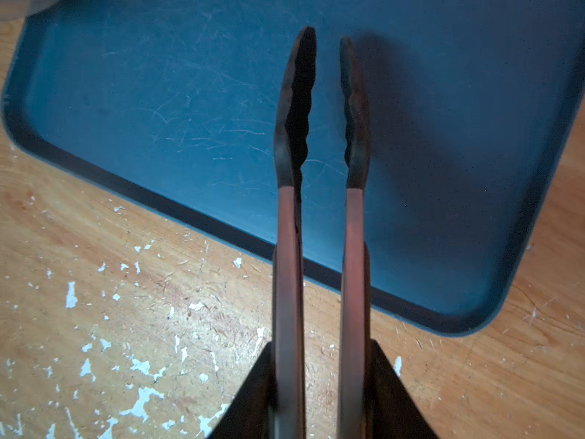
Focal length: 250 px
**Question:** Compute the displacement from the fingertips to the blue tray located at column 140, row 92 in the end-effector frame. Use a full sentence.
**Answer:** Move the gripper 139 millimetres to the left, 82 millimetres up and 140 millimetres forward.

